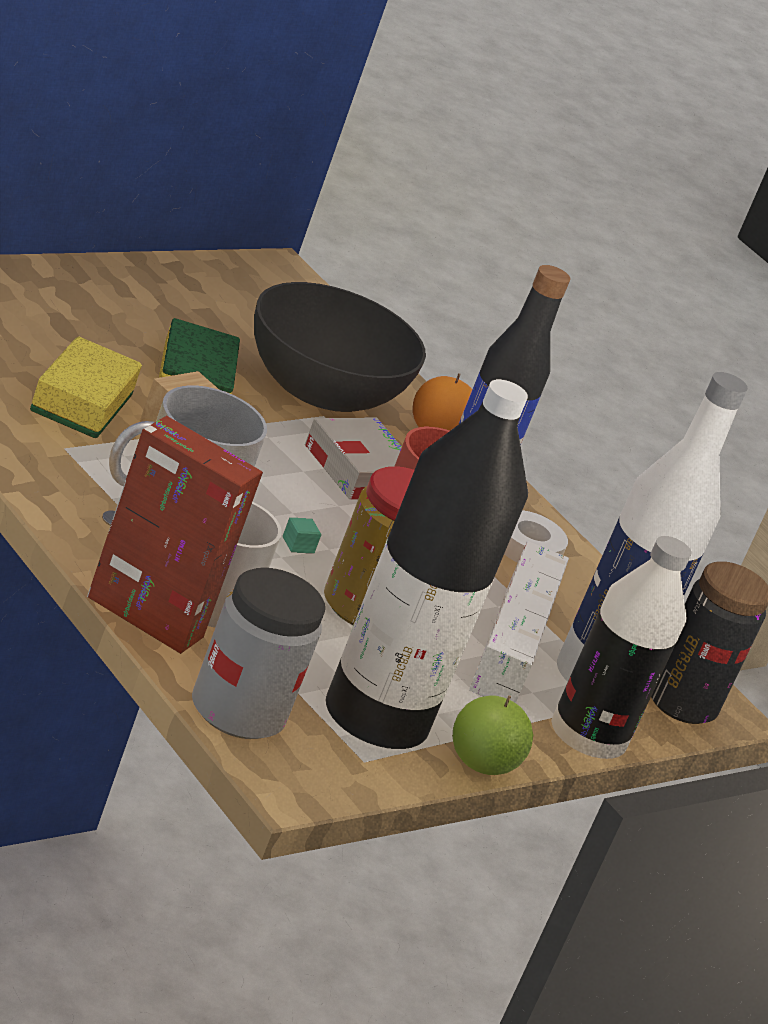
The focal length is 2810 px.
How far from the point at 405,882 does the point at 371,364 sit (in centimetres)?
93.0

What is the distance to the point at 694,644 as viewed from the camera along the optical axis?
2352 mm

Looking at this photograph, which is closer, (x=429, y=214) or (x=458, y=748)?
(x=458, y=748)

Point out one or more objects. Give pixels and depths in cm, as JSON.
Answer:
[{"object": "bottle", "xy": [433, 576], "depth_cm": 213.4}, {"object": "box", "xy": [352, 450], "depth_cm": 253.5}]

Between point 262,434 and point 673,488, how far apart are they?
13.84 inches

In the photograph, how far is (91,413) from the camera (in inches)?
96.70

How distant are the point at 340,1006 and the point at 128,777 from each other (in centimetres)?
42.1

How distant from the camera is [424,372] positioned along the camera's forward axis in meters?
4.576

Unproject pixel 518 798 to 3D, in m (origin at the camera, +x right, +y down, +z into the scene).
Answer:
(0.107, 0.229, 2.243)

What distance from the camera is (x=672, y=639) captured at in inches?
88.73

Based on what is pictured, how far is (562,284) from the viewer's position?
2.494 m

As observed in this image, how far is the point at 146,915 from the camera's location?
10.553ft

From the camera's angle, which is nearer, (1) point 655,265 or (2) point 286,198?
(2) point 286,198

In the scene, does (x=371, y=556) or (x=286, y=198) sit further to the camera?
(x=286, y=198)

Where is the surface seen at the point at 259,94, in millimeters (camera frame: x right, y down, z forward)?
(-122, -410, 2762)

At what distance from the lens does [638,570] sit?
224.9cm

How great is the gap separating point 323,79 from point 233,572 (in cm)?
72.9

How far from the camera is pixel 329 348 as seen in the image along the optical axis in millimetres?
2720
